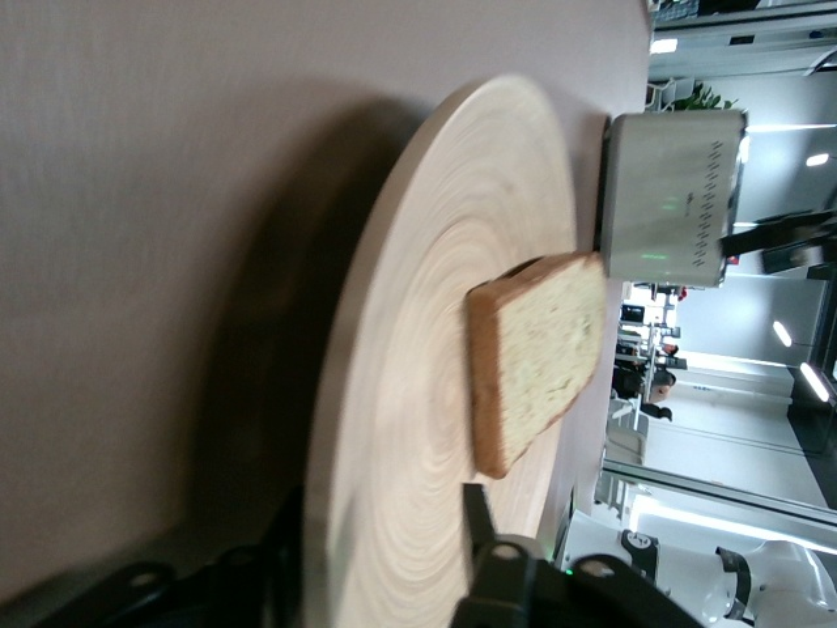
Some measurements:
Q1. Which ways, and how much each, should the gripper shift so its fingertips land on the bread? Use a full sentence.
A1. In gripper coordinates, the offset from the fingertips to the bread is 0.075 m to the right, 0.051 m up and 0.130 m forward.

